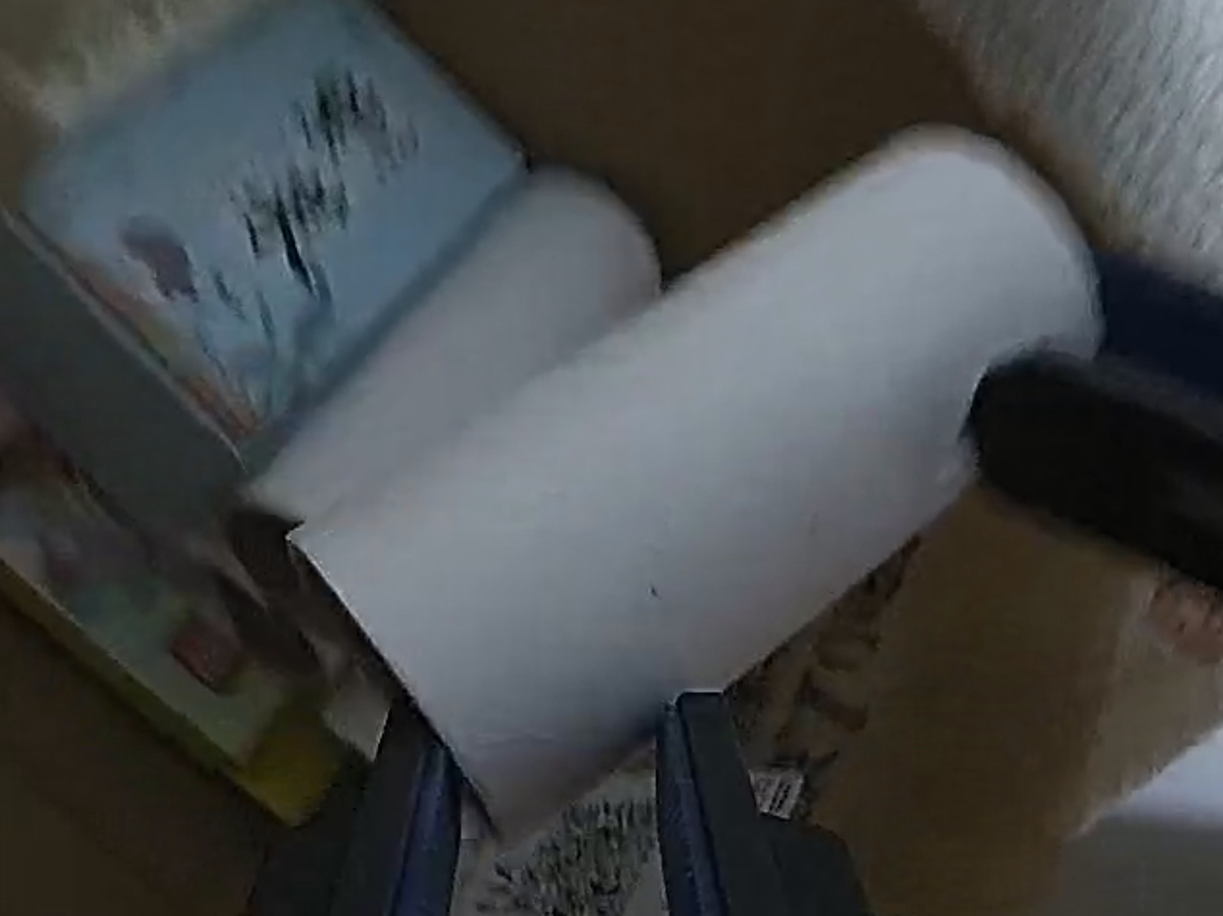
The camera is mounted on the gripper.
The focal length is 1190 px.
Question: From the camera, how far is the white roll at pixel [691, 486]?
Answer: 0.128m

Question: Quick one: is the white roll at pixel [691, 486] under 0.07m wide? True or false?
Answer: true

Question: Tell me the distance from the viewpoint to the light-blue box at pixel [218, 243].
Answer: 0.209m

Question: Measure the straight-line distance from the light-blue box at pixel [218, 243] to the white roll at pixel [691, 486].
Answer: 0.119m

